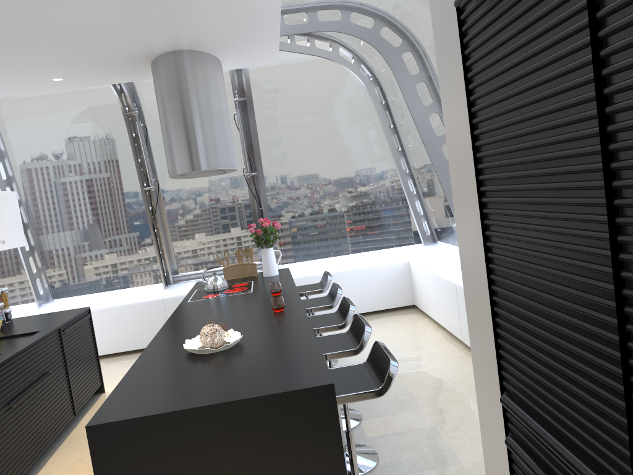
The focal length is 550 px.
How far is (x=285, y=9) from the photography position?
474cm

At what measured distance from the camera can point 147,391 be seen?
249 cm

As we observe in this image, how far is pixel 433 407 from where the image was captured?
3921 millimetres

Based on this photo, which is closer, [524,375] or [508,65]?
[508,65]

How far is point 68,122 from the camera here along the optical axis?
6.27 meters

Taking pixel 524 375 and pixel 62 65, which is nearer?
pixel 524 375

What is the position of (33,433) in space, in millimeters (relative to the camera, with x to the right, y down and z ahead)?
(-1953, 1348, 3777)

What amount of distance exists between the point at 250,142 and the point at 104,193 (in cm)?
187

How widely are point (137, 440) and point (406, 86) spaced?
12.5 ft

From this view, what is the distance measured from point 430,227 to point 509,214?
603cm

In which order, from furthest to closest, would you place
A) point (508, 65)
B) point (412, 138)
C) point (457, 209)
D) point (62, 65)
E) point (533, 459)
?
point (412, 138)
point (62, 65)
point (457, 209)
point (533, 459)
point (508, 65)

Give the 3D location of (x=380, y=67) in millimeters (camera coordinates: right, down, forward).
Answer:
(713, -1899, 6113)

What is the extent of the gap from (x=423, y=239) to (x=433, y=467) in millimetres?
4313

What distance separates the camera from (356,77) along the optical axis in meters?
6.23

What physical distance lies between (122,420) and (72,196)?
16.6 ft

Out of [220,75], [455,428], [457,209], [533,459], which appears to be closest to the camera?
[533,459]

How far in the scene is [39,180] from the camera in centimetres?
647

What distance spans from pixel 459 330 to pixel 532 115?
4.30 metres

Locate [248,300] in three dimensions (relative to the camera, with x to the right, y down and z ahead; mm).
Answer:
(-545, 505, 4411)

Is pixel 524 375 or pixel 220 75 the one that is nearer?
pixel 524 375

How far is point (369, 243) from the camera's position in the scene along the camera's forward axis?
7314 millimetres

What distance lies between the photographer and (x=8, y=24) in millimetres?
3314

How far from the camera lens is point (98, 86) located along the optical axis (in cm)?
601
